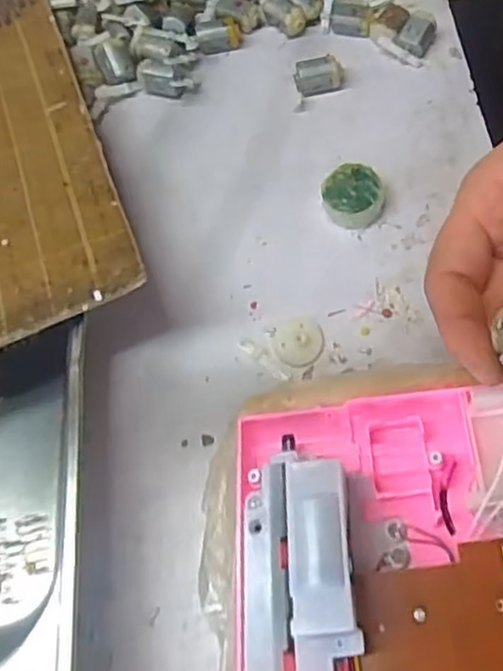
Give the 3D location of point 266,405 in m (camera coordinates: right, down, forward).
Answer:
(0.008, 0.026, 0.277)

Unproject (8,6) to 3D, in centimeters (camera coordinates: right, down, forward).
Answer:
(-15.5, -21.2, 40.6)

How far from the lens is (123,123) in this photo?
39.5 centimetres

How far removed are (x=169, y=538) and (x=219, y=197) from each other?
0.172 meters

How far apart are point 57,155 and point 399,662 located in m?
0.271

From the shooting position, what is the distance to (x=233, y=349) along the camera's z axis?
32.8 centimetres

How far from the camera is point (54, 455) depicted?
1.051ft

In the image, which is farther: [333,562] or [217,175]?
[217,175]

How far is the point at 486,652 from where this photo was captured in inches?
9.10

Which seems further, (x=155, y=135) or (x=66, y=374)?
(x=155, y=135)

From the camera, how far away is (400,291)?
32.5 cm

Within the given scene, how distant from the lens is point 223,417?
31.8 cm

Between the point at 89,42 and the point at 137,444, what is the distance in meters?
0.255

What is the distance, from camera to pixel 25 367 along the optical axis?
333 millimetres

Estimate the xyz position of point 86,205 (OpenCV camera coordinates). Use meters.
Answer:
(-0.078, -0.064, 0.317)

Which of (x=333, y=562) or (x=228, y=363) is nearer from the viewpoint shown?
(x=333, y=562)

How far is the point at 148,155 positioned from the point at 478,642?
29.2 cm

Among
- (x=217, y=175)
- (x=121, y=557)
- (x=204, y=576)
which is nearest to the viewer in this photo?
(x=204, y=576)

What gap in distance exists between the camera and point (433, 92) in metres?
0.367

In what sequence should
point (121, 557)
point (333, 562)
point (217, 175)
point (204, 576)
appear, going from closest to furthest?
point (333, 562)
point (204, 576)
point (121, 557)
point (217, 175)

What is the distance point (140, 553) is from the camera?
1.001 ft

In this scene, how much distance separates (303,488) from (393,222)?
164 millimetres

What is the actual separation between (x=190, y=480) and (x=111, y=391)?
0.188 feet
